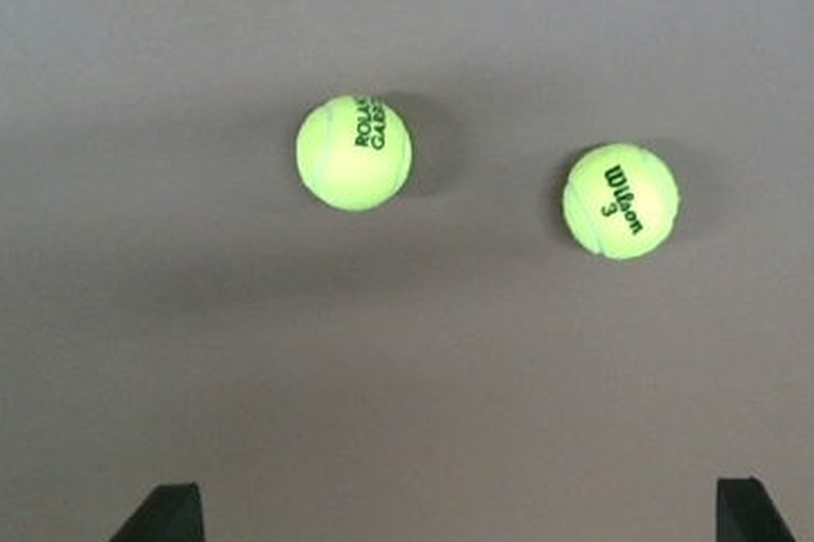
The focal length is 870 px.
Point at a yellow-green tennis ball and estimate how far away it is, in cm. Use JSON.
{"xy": [356, 147], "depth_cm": 48.8}
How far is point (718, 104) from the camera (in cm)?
54.3
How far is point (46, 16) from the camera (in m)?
0.536
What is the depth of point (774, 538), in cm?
12.6
